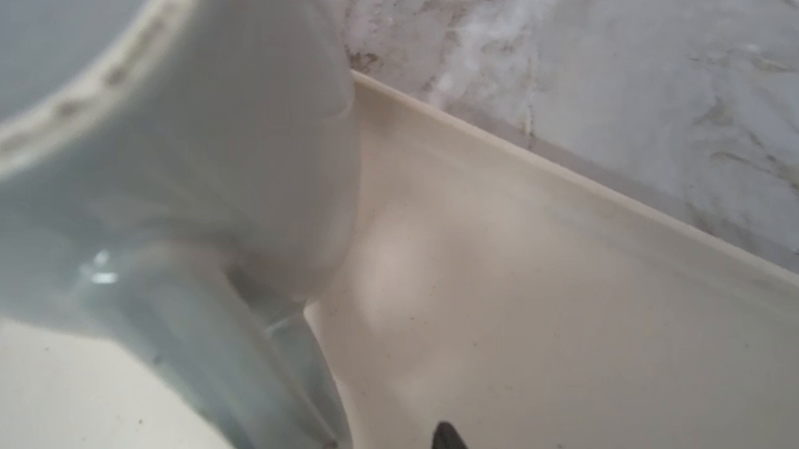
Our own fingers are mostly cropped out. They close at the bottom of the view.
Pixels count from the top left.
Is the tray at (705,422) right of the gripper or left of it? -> right
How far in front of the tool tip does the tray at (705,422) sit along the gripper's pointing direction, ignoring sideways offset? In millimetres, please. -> 22
